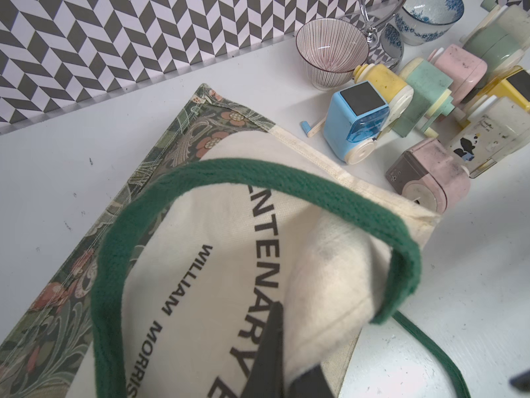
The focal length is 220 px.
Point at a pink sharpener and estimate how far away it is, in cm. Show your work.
Location: (464, 67)
Endpoints: (433, 50), (473, 87)
Size in pixels = sqrt((473 - 433)**2 + (87 - 50)**2) = 54 px
Actual size ~ 7.9 cm
Depth = focal length * actual size / size in pixels = 220 * 7.9 / 54 = 32.2 cm
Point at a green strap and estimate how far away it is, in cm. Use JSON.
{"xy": [113, 383], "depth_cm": 11.3}
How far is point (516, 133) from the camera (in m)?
0.297
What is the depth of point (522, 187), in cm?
36.5
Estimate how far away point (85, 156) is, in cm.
35.5
